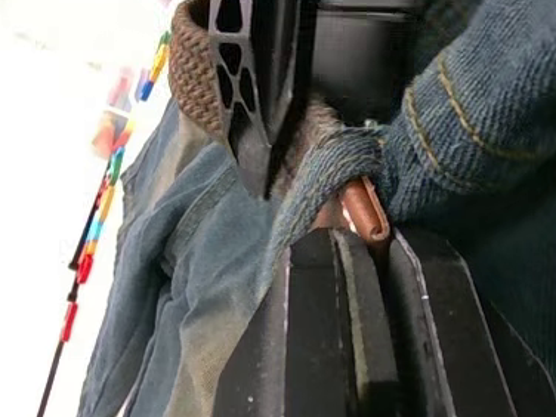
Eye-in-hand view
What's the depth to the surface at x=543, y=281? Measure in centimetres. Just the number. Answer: 9
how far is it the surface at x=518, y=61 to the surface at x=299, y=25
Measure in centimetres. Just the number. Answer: 6
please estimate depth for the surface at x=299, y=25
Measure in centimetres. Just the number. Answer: 13
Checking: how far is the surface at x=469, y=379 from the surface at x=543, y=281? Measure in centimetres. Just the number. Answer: 4
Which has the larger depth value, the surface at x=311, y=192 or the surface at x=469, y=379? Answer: surface at x=311, y=192
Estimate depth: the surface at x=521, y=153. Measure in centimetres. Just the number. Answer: 9
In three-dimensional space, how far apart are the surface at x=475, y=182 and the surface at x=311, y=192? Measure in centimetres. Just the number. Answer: 3
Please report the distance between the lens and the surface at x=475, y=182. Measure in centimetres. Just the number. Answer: 8
